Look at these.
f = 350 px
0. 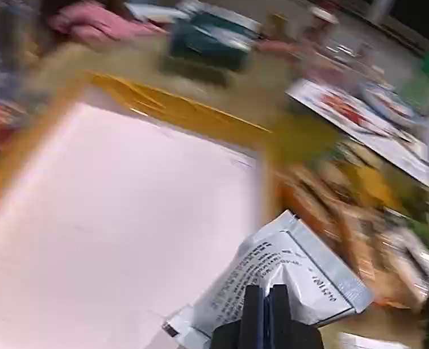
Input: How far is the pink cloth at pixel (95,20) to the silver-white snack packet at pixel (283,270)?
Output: 62.1 centimeters
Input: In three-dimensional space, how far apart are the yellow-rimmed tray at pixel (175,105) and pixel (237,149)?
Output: 8.7 centimeters
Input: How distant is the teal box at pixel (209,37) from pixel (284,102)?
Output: 18.9 centimeters
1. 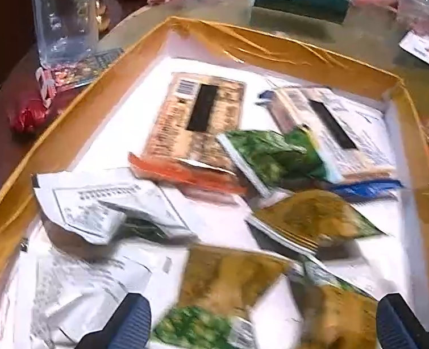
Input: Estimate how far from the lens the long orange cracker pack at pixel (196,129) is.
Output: 21.9 centimeters
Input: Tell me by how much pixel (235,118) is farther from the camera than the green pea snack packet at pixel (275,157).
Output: 4.1 centimeters
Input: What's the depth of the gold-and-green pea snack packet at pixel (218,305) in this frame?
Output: 13.7 centimeters
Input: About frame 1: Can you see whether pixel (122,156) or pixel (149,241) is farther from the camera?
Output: Pixel (122,156)
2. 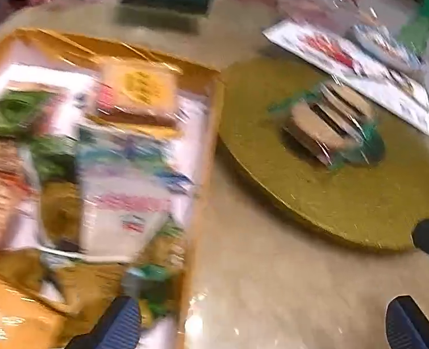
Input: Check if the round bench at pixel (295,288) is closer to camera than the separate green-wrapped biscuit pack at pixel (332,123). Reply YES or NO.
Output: YES
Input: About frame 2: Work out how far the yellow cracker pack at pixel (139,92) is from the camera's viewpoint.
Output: 26.2 centimeters
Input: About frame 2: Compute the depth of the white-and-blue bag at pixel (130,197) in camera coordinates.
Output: 20.0 centimeters
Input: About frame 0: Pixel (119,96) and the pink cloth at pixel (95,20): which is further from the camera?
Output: The pink cloth at pixel (95,20)
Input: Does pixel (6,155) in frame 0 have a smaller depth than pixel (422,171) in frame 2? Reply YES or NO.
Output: YES
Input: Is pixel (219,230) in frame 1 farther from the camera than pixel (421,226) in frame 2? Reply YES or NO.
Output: YES
